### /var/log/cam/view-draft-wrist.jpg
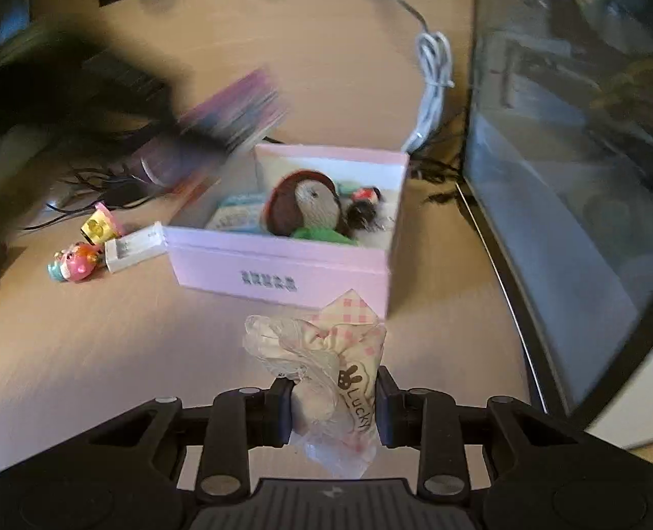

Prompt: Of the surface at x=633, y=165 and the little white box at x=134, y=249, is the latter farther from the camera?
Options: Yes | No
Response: Yes

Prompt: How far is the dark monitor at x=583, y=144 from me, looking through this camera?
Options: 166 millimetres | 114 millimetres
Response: 166 millimetres

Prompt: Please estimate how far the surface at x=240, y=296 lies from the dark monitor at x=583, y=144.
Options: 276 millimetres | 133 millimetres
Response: 276 millimetres

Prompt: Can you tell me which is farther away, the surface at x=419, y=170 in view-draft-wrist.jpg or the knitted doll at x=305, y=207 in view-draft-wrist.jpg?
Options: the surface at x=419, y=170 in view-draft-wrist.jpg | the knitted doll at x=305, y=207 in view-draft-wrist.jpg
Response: the surface at x=419, y=170 in view-draft-wrist.jpg

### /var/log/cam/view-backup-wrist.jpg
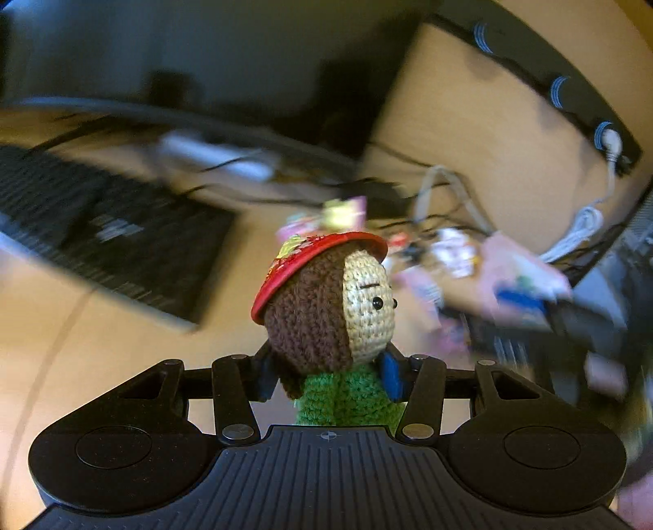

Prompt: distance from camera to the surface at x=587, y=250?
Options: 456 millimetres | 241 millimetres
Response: 456 millimetres

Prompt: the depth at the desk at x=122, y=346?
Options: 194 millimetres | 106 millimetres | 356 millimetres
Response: 194 millimetres

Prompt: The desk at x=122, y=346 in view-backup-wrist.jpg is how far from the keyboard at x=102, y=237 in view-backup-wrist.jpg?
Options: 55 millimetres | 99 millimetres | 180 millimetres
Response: 99 millimetres

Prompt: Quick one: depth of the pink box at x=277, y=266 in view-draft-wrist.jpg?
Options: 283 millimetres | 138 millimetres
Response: 283 millimetres

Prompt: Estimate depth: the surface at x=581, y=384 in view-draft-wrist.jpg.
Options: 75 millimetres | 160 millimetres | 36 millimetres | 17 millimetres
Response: 160 millimetres

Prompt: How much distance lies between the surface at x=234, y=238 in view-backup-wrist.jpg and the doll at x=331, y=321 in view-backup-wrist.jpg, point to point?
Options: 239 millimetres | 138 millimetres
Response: 239 millimetres

